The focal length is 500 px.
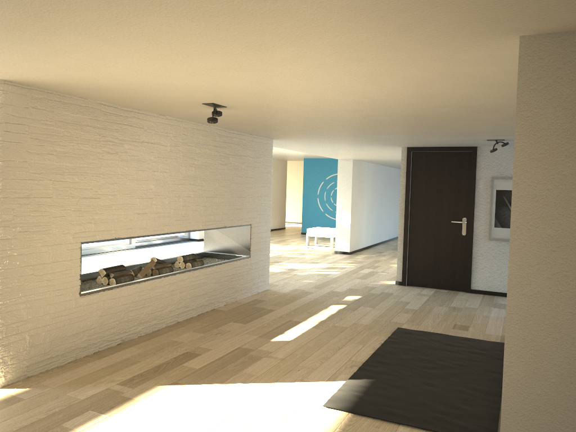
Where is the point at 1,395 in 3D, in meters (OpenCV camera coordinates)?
(-1.77, 1.15, 3.08)

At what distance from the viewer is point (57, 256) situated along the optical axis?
354 centimetres

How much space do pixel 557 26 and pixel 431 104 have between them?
1.72 metres

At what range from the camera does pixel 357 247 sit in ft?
35.1

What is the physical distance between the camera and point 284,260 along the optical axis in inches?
363

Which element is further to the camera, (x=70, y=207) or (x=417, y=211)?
(x=417, y=211)

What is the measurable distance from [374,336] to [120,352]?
220cm

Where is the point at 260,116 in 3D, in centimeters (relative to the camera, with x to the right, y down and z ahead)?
(-25, -82, 439)

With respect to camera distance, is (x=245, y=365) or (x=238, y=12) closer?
(x=238, y=12)

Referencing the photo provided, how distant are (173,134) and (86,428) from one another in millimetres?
2700

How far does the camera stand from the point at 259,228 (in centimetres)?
621

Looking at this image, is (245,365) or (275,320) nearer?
(245,365)

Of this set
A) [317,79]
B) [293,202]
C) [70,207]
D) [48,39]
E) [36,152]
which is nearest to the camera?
[48,39]

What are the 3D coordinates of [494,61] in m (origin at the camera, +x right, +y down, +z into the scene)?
(0.97, -0.69, 2.33)

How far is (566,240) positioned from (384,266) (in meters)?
7.01

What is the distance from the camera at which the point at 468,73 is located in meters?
2.58

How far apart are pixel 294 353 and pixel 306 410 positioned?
40.7 inches

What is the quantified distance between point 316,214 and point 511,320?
1225cm

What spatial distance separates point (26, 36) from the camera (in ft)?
7.05

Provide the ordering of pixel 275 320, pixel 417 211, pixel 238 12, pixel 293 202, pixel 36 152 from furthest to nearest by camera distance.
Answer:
pixel 293 202 > pixel 417 211 > pixel 275 320 > pixel 36 152 > pixel 238 12

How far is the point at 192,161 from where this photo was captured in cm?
490

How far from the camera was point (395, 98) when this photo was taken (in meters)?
3.33

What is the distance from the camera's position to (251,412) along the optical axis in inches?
116
